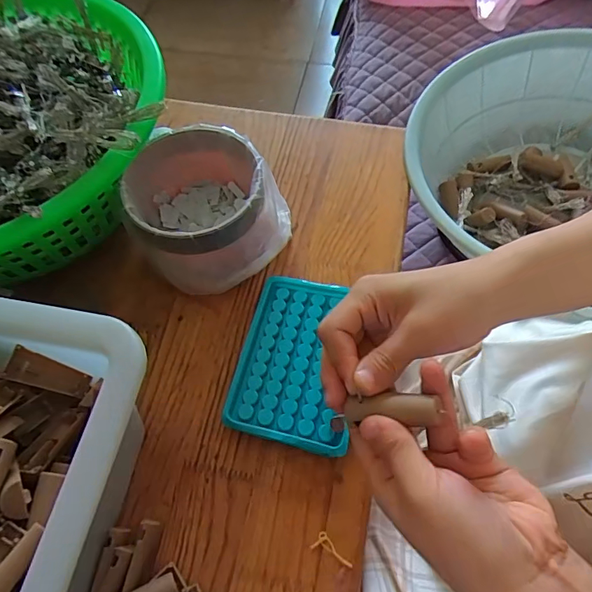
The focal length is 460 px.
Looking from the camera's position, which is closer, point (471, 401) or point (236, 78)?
point (471, 401)

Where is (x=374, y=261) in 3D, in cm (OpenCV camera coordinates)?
(7.3, -3.2, 42.6)

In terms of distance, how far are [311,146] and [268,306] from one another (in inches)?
7.79

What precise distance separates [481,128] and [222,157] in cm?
35.2

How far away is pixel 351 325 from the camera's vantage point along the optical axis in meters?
0.257

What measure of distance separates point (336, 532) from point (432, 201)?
30.6 cm

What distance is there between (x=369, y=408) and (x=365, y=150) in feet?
1.051

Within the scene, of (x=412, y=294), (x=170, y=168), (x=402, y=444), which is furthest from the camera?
(x=170, y=168)

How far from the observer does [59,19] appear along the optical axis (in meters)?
0.441

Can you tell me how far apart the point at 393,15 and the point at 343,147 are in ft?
1.322

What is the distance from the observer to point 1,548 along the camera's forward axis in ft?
0.732

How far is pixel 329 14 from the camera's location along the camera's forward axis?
158.7 centimetres

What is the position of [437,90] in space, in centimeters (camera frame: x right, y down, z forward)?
(15.8, -23.0, 51.6)

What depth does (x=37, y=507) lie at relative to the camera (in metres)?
0.237

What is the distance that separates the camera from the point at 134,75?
0.436 metres

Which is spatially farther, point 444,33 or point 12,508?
point 444,33

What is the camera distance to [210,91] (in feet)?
4.302

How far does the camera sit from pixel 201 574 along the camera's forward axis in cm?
31.0

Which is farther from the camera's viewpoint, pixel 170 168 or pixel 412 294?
pixel 170 168

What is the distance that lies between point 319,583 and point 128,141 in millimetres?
330

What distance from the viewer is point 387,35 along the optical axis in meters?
0.726

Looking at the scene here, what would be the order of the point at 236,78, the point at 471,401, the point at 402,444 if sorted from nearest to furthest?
1. the point at 402,444
2. the point at 471,401
3. the point at 236,78

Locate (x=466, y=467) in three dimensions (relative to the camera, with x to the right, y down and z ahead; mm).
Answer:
(89, 89, 240)
